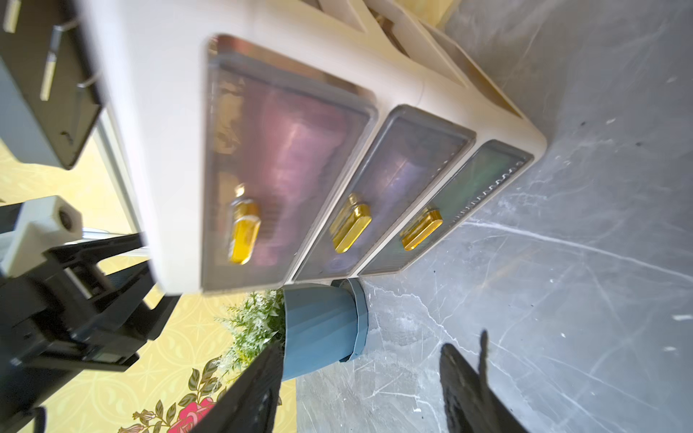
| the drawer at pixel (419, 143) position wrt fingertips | 3.7 cm right, 6.1 cm up, 8.1 cm forward |
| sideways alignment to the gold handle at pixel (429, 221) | 6.2 cm right |
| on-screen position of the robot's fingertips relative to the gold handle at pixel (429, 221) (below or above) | below |
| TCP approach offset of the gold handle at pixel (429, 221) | 12.0 cm |
